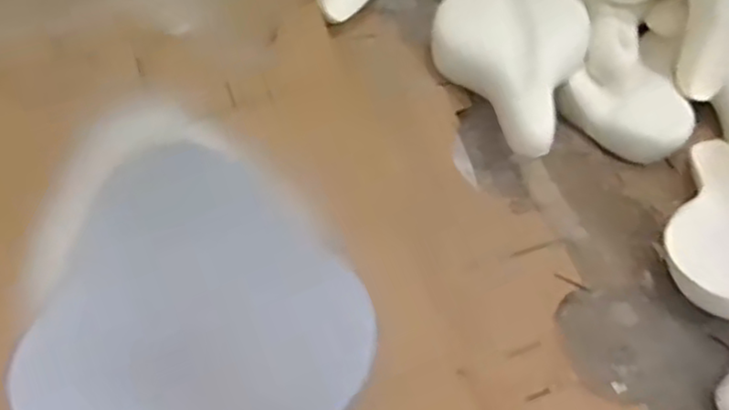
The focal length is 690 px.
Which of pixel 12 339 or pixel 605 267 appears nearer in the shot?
pixel 12 339

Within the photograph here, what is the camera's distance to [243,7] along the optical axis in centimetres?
87.0

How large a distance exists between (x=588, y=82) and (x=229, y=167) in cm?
47.0

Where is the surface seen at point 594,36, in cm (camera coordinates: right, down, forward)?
(29.0, -21.7, 89.7)

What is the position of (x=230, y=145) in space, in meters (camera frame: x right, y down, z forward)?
(-0.165, -0.074, 0.837)

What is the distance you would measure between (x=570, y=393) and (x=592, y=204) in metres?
0.257

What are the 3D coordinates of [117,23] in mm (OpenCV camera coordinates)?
(-314, -231, 848)

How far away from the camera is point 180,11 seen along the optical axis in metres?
0.863

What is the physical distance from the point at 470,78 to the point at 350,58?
0.155 metres

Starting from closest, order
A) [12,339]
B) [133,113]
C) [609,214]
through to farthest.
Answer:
[12,339], [133,113], [609,214]

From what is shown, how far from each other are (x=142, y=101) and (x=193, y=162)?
0.097 m

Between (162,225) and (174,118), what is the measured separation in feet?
0.430

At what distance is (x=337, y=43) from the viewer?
87.6 cm

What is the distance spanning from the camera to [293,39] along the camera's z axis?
2.834 ft

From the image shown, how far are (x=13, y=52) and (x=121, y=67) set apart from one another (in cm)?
12.5

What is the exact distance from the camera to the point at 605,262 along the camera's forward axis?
82.7cm

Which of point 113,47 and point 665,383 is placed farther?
point 113,47

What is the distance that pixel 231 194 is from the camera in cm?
84.4

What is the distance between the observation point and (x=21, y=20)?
2.634ft

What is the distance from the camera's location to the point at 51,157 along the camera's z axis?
0.791 m

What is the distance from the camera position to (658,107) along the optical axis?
908 millimetres

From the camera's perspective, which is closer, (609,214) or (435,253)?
(435,253)

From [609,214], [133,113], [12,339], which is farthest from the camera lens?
[609,214]
